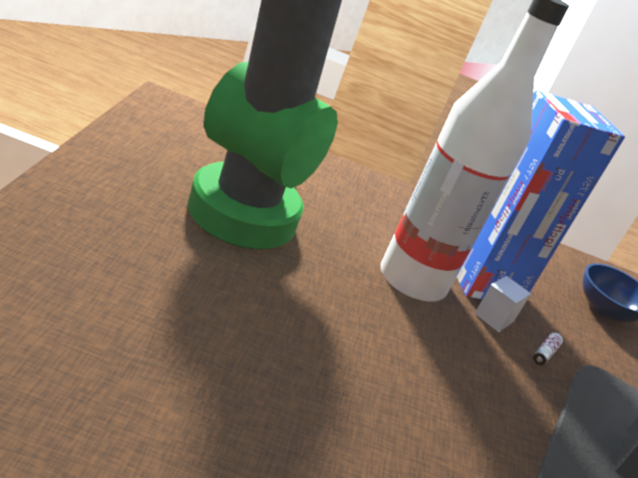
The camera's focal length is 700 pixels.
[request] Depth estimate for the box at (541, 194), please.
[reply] 66.9 centimetres
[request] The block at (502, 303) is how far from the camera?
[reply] 68.7 centimetres
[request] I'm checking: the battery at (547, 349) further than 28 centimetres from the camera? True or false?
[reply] true
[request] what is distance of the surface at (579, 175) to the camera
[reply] 66.2 centimetres
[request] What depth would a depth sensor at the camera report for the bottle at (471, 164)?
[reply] 62.0 centimetres
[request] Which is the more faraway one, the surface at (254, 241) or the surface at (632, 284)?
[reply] the surface at (632, 284)
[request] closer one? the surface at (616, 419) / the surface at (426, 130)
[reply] the surface at (616, 419)
